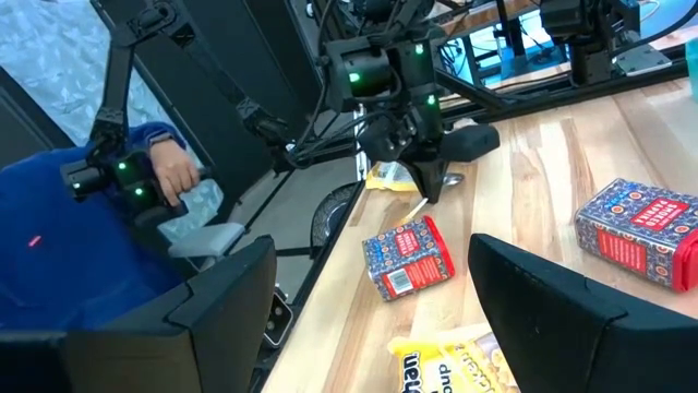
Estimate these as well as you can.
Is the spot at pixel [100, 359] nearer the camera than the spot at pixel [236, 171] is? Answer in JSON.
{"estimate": true}
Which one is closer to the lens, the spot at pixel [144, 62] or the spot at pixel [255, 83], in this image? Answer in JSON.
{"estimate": "spot at pixel [144, 62]"}
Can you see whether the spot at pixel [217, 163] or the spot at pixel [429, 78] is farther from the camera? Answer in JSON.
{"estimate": "spot at pixel [217, 163]"}
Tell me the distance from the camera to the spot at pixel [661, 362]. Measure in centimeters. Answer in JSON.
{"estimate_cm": 5}
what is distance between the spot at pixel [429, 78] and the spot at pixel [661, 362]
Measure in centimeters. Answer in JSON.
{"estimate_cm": 38}
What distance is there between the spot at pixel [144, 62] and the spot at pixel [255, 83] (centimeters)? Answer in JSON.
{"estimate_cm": 96}
